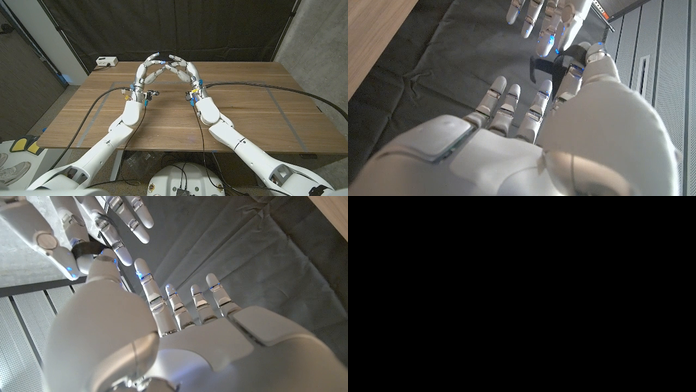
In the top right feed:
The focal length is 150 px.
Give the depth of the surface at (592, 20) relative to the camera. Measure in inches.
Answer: It's roughly 33.4 in from the lens.
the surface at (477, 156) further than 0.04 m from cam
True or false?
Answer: True.
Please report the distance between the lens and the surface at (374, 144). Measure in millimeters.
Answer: That's 432 mm.
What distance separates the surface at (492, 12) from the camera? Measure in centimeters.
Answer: Roughly 60.8 cm from the viewpoint.
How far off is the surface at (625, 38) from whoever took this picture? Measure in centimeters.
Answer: Estimated at 148.9 cm.
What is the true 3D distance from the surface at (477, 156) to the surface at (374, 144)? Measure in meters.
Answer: 0.546 m or so.
